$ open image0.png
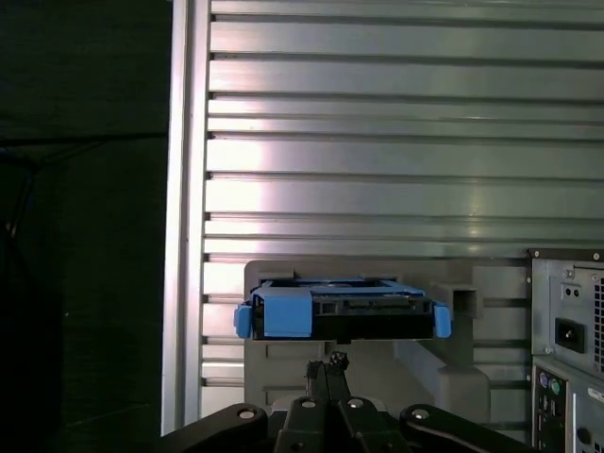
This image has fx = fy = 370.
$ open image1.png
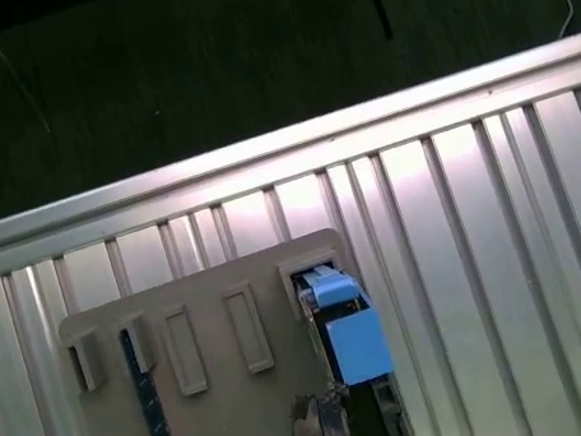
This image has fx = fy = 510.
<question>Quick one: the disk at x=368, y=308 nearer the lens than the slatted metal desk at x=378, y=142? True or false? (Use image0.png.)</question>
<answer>true</answer>
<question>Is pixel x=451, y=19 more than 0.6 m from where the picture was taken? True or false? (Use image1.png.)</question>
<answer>true</answer>
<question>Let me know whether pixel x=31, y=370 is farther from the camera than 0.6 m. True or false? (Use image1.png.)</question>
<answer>false</answer>
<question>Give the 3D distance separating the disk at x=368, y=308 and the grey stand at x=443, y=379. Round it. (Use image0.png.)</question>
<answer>0.06 m</answer>
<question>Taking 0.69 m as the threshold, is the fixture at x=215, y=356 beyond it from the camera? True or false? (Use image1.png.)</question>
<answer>false</answer>
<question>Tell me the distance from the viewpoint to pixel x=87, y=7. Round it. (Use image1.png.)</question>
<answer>1.16 m</answer>
